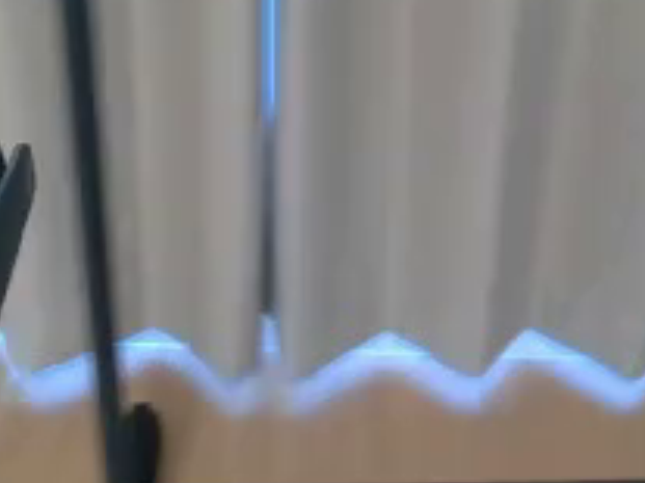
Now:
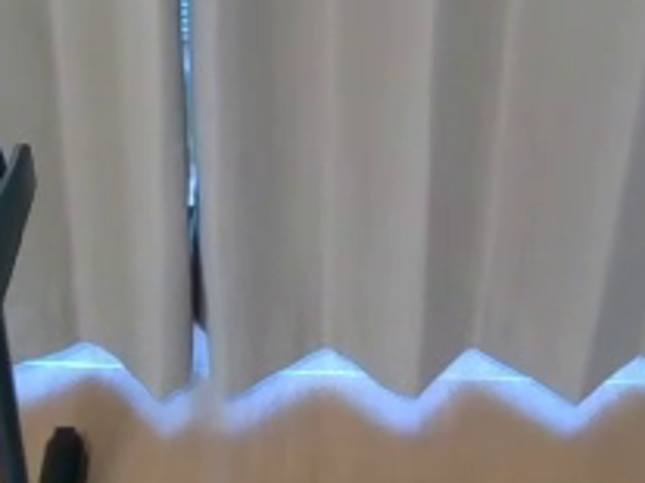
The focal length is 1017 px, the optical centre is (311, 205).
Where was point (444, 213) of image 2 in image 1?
[509, 196]
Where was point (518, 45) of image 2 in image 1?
[585, 33]
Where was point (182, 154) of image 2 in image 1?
[258, 151]
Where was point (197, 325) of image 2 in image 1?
[267, 311]
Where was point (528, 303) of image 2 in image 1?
[586, 284]
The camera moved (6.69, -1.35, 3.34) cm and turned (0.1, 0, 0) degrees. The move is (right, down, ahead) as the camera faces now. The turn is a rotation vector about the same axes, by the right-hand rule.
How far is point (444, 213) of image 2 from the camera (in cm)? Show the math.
Match in image 1: (509, 196)
Lens distortion: small
With the camera's turn undone = (509, 196) rotated by (-0.1, 0, 0) degrees = (509, 198)
Parallax in x = 509 - 444 = 65 px
Pixels from centre = 509 - 311 = 198 px
Depth = (focal length * move right - pixels from centre * move ahead) / parallax = (1017 * 6.69 - 198 * 3.34) / 65 = (6803.73 - 661.32) / 65 = 6142.41 / 65 = 94.5 cm
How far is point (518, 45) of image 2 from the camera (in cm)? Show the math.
Match in image 1: (585, 33)
Lens distortion: small
With the camera's turn undone = (585, 33) rotated by (-0.1, 0, 0) degrees = (585, 35)
Parallax in x = 585 - 518 = 67 px
Pixels from centre = 585 - 311 = 274 px
Depth = (focal length * move right - pixels from centre * move ahead) / parallax = (1017 * 6.69 - 274 * 3.34) / 67 = (6803.73 - 915.16) / 67 = 5888.57 / 67 = 87.9 cm
